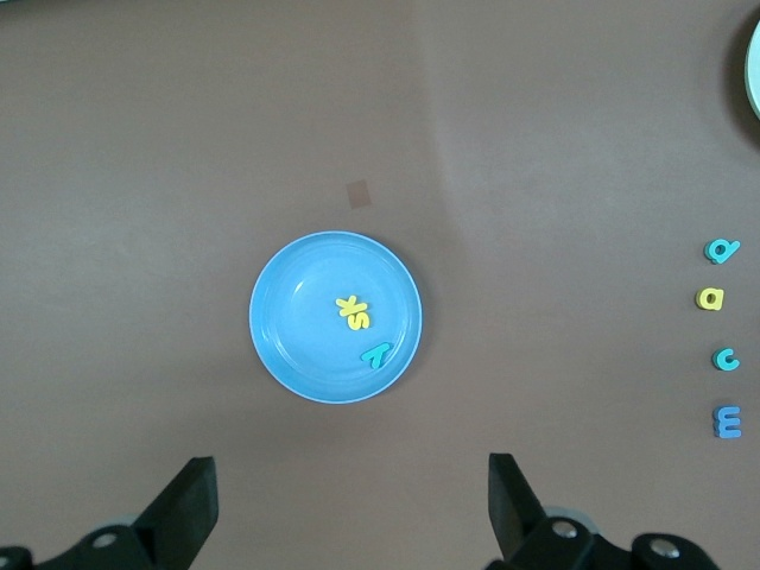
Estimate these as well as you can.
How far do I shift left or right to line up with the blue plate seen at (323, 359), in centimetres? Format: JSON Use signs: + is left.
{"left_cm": 6.2}
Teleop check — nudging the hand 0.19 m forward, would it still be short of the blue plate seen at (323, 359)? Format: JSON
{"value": true}
